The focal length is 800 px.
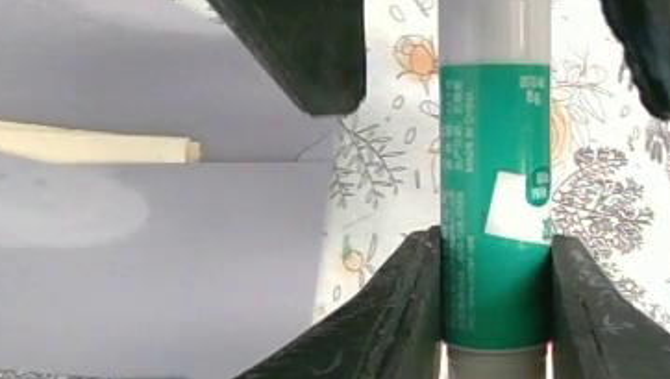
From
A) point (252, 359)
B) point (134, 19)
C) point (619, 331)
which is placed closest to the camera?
point (619, 331)

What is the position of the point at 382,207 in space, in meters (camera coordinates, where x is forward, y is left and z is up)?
(0.337, -0.021, -0.008)

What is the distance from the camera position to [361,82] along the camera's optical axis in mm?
151

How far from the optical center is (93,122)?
357 millimetres

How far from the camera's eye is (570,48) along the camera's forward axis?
335 mm

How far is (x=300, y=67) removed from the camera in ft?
0.462

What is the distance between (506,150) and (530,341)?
0.032 meters

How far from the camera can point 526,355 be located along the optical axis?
0.426 ft

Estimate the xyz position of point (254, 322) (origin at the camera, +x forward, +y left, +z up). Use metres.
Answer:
(0.338, 0.030, -0.053)

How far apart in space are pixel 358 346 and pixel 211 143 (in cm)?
26.4

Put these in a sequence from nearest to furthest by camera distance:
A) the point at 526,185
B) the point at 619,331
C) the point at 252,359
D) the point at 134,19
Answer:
the point at 619,331
the point at 526,185
the point at 252,359
the point at 134,19

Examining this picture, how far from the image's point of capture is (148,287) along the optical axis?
13.57 inches

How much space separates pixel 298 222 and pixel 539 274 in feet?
0.707

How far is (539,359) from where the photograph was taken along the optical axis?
13.1 cm

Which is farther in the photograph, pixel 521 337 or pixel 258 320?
pixel 258 320

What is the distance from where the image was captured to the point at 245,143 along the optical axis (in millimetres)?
347

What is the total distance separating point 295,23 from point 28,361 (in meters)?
0.254

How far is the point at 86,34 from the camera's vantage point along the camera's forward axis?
0.362 metres

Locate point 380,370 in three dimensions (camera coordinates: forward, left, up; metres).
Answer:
(0.086, -0.005, -0.019)

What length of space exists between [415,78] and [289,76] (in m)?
0.208

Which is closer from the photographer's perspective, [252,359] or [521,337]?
[521,337]

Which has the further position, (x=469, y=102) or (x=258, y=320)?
(x=258, y=320)

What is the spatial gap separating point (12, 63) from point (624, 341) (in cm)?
32.9
